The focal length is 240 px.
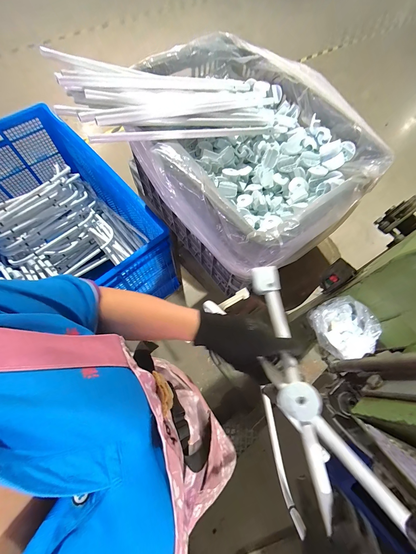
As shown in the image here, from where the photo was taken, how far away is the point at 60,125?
116.5 centimetres

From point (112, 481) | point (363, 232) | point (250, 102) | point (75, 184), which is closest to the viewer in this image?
point (112, 481)

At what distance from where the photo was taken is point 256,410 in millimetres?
1159

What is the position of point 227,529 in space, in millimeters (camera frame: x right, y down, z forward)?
(91, 1179, 1112)

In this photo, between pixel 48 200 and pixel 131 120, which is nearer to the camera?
pixel 131 120

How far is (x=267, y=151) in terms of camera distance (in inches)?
24.48

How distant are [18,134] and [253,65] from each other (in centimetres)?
121.7

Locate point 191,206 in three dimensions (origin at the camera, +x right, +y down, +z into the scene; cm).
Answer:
(-3.8, -15.9, 53.7)

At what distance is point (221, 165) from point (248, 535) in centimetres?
157.0

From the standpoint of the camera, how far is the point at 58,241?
1243 millimetres

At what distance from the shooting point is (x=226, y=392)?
4.216 feet

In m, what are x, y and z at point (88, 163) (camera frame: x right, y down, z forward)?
(-0.658, -0.627, 1.313)

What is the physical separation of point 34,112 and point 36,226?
1.736 feet

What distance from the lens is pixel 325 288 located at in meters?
0.651

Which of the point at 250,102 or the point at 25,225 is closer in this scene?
the point at 250,102

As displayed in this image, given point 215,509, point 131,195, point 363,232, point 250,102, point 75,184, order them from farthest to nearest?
point 363,232 > point 75,184 > point 215,509 > point 131,195 > point 250,102

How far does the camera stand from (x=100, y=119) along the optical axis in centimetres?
48.6

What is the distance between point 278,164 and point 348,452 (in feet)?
1.961

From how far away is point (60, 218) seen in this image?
3.888 feet

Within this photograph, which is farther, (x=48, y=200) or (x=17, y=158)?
(x=17, y=158)

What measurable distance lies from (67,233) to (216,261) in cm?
93.1

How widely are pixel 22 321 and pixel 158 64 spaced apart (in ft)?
2.474

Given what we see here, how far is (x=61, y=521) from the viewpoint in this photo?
5.83 inches
